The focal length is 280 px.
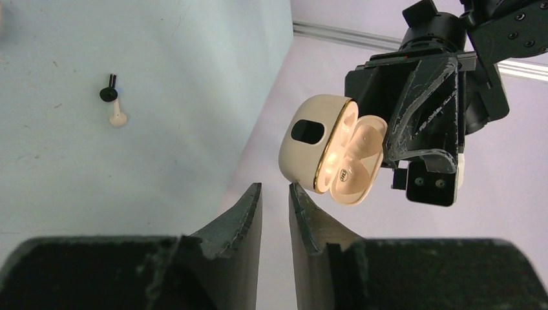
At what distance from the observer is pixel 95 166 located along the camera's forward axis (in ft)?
1.023

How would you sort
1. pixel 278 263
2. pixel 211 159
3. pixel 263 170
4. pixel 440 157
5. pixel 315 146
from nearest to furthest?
1. pixel 315 146
2. pixel 440 157
3. pixel 211 159
4. pixel 278 263
5. pixel 263 170

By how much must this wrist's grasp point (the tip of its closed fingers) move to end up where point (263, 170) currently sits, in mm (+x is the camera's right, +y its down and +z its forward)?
(-31, 20, 553)

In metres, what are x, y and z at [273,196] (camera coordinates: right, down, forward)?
(-0.006, 0.098, 0.676)

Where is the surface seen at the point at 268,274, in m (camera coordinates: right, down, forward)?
(-0.017, 0.262, 0.615)

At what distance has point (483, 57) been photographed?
23.3 cm

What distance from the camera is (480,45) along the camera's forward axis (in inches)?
8.91

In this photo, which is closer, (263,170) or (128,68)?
(128,68)

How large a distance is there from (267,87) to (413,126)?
621mm

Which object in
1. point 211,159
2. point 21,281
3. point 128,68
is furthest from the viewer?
point 211,159

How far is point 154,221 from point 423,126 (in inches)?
16.33

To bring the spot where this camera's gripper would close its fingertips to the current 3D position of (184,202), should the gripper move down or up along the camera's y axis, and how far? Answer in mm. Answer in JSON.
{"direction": "down", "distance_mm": 69}

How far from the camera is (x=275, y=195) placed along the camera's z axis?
67.7 centimetres

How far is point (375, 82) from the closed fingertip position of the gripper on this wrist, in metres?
0.107

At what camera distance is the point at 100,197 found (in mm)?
330

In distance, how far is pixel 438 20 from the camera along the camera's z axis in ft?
0.820

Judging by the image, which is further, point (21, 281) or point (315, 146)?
point (315, 146)

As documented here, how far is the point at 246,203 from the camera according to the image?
0.108 meters

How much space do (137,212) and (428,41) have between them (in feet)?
1.358

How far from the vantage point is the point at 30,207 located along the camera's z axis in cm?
25.6

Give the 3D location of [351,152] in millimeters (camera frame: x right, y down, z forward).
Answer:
(42, -2, 154)

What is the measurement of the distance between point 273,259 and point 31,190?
0.476 m

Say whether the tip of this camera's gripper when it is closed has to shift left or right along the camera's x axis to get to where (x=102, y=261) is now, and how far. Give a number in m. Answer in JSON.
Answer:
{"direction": "left", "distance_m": 0.020}

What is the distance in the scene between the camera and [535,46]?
0.689ft

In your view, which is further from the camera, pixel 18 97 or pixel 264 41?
pixel 264 41

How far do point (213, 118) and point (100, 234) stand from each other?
271mm

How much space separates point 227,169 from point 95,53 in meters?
0.419
